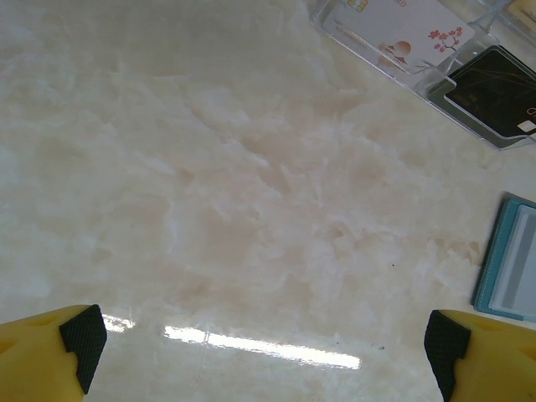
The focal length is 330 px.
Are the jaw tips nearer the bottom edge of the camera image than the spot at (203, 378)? No.
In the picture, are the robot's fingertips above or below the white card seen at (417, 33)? The robot's fingertips appear below the white card seen at (417, 33) in the picture.
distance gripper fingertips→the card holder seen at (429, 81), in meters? Something like 0.240 meters.
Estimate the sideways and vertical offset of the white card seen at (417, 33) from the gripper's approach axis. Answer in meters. The gripper should go 0.103 meters right and 0.079 meters up.
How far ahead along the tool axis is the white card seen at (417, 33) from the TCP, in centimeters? Still 18.1 centimeters.
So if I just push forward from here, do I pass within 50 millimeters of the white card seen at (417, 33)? no
